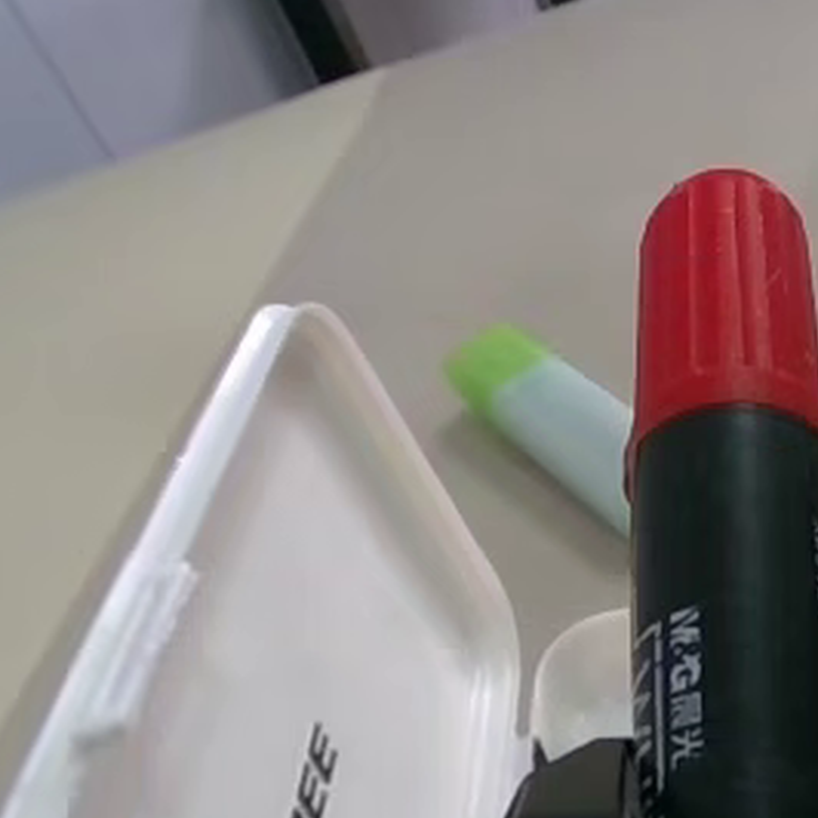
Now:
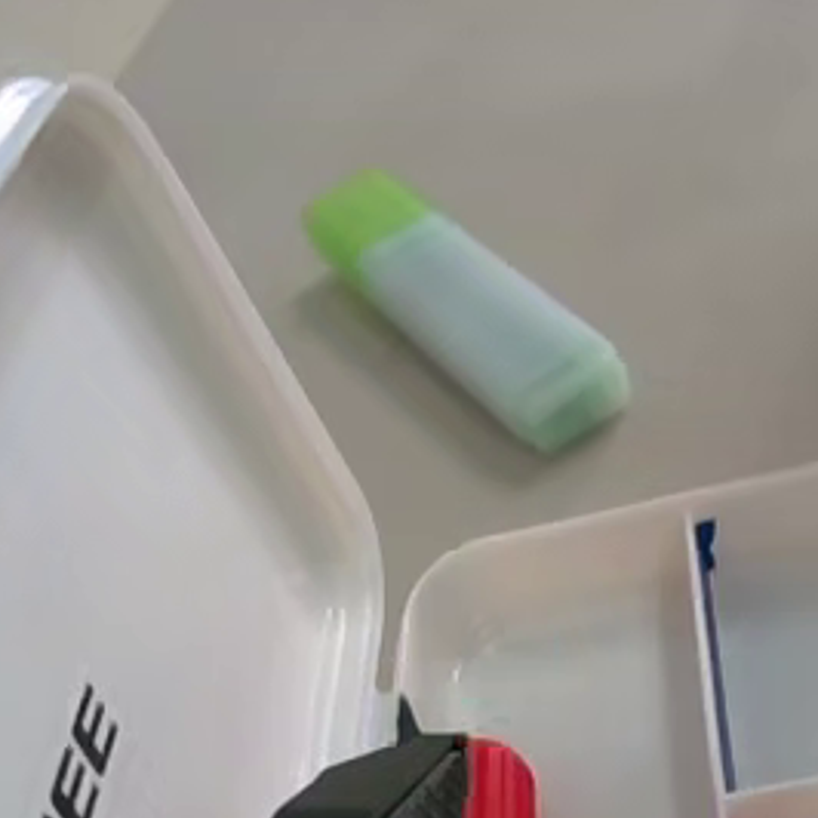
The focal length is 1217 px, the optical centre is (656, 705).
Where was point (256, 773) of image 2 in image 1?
[430, 791]
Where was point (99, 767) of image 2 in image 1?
[327, 778]
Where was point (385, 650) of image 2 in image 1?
[522, 705]
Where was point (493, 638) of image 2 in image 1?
[606, 694]
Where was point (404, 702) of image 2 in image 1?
[538, 743]
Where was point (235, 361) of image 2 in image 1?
[406, 488]
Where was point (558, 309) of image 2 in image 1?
hidden
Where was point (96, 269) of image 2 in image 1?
[313, 430]
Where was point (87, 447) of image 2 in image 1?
[312, 556]
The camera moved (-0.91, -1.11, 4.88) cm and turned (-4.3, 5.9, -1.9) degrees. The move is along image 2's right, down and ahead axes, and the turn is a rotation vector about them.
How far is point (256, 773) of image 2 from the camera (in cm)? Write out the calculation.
In image 1: (430, 791)
Lens distortion: small
Without the rotation = (430, 791) rotated by (4.3, -5.9, 1.9) degrees = (297, 691)
Disparity in y = 691 - 773 = -82 px
Pixels from centre = 691 - 705 = -14 px
Depth = (focal length · move down - pixels from centre · move ahead) / disparity = (1217 · (-1.11) - (-14) · 4.88) / (-82) = (-1350.87 - (-68.32)) / (-82) = -1282.55 / (-82) = 15.6 cm
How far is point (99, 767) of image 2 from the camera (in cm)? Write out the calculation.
In image 1: (327, 778)
Lens distortion: small
Without the rotation = (327, 778) rotated by (4.3, -5.9, 1.9) degrees = (188, 674)
Disparity in y = 674 - 767 = -93 px
Pixels from centre = 674 - 705 = -31 px
Depth = (focal length · move down - pixels from centre · move ahead) / disparity = (1217 · (-1.11) - (-31) · 4.88) / (-93) = (-1350.87 - (-151.28)) / (-93) = -1199.59 / (-93) = 12.9 cm
